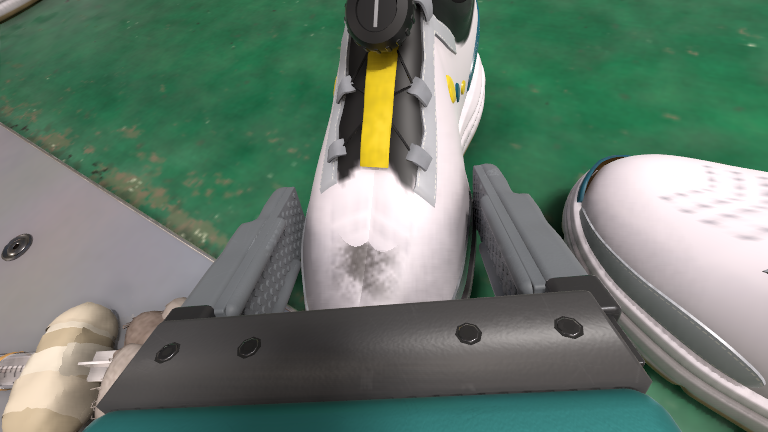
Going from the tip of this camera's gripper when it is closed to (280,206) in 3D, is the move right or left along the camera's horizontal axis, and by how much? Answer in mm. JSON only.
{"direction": "left", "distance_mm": 45}

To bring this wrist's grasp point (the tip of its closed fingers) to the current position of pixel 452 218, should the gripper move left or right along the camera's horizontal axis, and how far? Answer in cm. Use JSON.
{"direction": "right", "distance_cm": 2.6}

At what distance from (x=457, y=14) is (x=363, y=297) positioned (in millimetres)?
123

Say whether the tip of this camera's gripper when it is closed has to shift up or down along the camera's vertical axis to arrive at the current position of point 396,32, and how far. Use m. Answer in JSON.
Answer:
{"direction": "up", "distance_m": 0.052}

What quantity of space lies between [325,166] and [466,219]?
62 mm

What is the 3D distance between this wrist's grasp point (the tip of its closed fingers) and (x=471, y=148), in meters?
0.085

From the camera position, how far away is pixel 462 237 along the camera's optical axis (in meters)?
0.127

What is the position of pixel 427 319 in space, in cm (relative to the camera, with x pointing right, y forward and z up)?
(0.9, 6.3, -2.1)

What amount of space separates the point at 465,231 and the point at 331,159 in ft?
0.202

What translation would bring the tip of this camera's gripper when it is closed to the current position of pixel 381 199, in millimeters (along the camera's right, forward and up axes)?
(-2, -35, -1)

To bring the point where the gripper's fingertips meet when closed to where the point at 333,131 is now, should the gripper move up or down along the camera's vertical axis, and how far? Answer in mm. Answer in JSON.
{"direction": "up", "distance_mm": 27}

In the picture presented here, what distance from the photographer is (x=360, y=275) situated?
0.373ft

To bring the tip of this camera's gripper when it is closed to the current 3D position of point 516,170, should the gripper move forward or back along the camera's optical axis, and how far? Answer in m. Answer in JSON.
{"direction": "forward", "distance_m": 0.039}

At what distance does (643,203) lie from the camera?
0.390 ft

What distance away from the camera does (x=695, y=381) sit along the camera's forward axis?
11.5 centimetres

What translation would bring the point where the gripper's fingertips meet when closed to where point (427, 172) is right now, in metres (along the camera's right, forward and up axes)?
(0.015, -0.036, 0.009)

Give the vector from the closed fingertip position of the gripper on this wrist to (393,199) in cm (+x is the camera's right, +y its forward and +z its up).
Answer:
(0.3, -3.6, -0.1)

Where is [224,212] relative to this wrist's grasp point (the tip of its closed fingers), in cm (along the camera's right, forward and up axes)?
(-10.6, 5.5, -0.5)

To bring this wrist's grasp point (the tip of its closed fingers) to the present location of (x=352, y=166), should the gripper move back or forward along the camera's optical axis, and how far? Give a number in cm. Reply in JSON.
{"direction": "back", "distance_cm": 3.2}

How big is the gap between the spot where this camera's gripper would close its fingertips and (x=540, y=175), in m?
0.100
